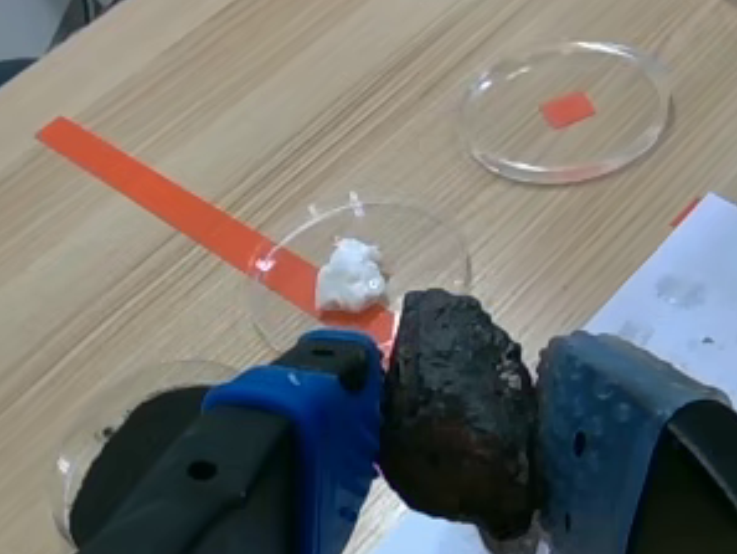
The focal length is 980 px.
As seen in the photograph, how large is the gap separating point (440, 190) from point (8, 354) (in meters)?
0.194

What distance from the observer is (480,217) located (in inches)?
15.90

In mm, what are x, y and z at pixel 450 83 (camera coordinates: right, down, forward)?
(38, -90, 470)

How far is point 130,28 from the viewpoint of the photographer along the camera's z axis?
0.567 metres

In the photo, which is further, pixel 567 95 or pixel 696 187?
pixel 567 95

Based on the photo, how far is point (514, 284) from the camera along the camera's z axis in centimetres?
37.4

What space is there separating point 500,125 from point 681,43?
0.093m

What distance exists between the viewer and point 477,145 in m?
0.432

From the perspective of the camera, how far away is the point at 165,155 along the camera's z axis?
0.477 meters

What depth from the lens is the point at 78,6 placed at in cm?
144.3

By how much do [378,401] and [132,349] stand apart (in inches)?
11.00

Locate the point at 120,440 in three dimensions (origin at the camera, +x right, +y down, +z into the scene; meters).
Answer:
(-0.092, 0.061, 0.355)

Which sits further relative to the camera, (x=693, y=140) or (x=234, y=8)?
(x=234, y=8)

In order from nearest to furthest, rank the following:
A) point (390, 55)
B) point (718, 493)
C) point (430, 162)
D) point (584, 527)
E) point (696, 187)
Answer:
1. point (718, 493)
2. point (584, 527)
3. point (696, 187)
4. point (430, 162)
5. point (390, 55)

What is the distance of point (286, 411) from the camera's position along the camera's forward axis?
0.363ft

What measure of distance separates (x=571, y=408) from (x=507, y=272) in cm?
25.9

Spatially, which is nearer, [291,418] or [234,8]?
[291,418]

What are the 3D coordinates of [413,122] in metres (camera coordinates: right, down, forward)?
(0.020, -0.069, 0.455)

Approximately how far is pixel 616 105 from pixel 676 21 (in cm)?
6.6

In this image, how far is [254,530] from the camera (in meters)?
0.100

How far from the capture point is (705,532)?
98 millimetres

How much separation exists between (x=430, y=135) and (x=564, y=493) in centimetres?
33.3

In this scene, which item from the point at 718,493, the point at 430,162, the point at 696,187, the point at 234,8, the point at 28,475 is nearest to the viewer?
the point at 718,493
